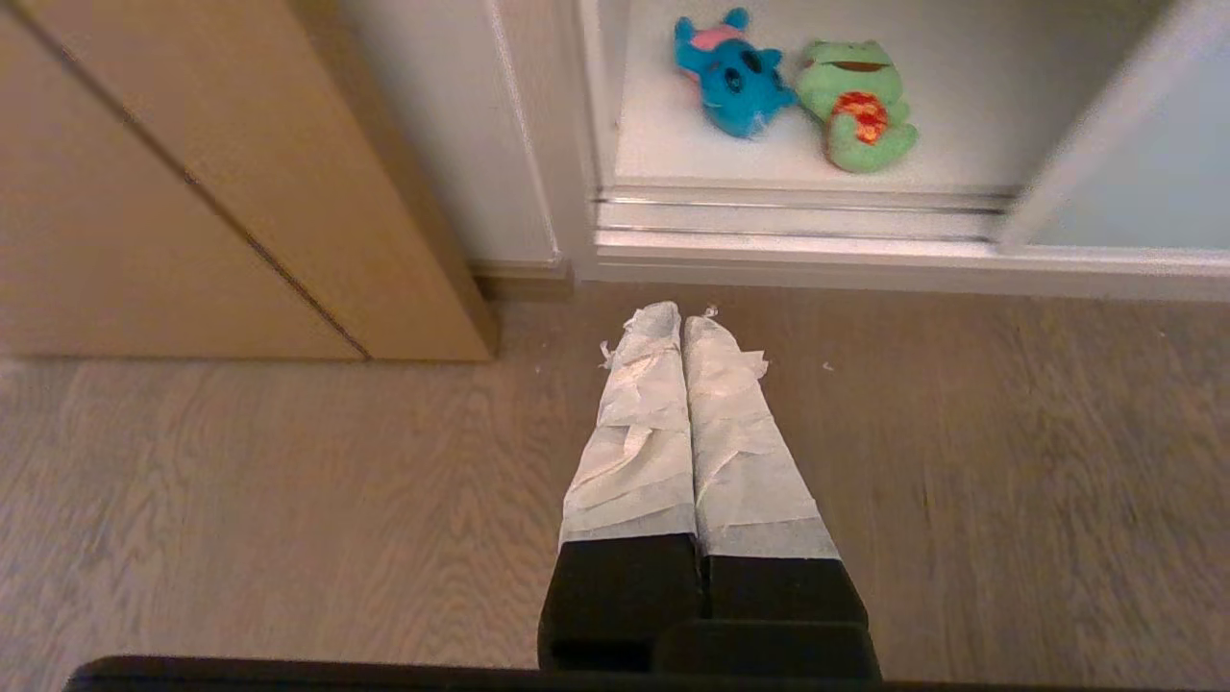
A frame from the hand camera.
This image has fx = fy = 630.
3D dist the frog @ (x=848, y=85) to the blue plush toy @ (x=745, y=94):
0.13 metres
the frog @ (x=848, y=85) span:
0.18 metres
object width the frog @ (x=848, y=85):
0.11 metres
